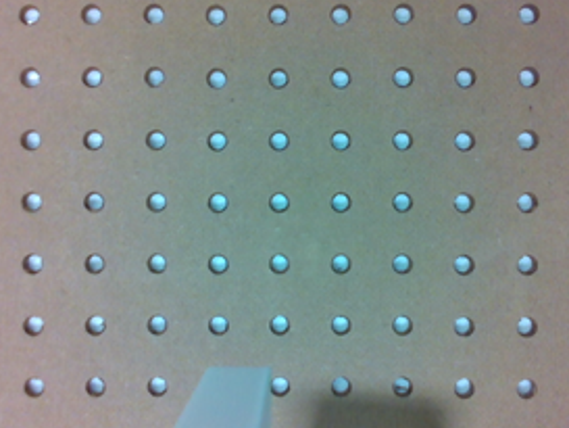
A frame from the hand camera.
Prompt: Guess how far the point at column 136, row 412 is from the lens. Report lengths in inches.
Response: I'd estimate 10.5 inches.

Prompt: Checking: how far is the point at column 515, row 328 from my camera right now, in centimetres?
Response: The camera is 25.9 centimetres from the point at column 515, row 328.

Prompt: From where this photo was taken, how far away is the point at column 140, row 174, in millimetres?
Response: Approximately 264 millimetres.

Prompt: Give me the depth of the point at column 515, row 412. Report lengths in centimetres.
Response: Approximately 26.0 centimetres.

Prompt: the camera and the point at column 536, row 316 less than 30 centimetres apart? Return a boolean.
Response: true

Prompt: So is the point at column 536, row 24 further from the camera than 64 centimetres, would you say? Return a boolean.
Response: false

